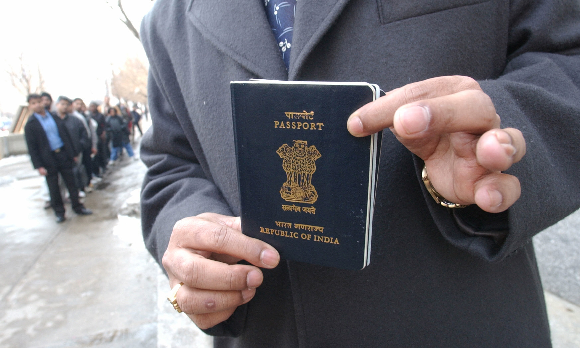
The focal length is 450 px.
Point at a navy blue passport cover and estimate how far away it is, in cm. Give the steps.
Position in the image: (305, 169)
Endpoints: (279, 83), (333, 265)
Size in the image = √((333 − 279)² + (265 − 83)²) = 190 px
Real size ≈ 13.4 cm
Distance = focal length × real size / size in the image = 450 × 13.4 / 190 = 31.7 cm
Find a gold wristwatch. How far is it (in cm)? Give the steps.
Position in the image: (437, 194)
Endpoints: (421, 174), (453, 207)
Size in the image = √((453 − 421)² + (207 − 174)²) = 46 px
Real size ≈ 3.3 cm
Distance = focal length × real size / size in the image = 450 × 3.3 / 46 = 32.3 cm
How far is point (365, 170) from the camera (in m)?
0.30
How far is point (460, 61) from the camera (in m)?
0.37
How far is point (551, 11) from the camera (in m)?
0.37
